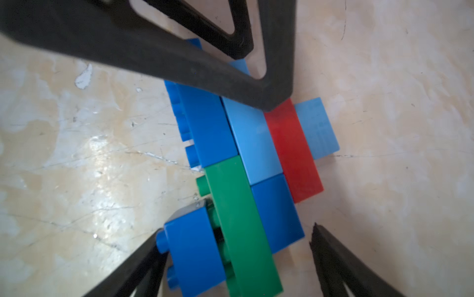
closest to claw, the red strip located at x=292, y=146 or the green strip located at x=257, y=277	The green strip.
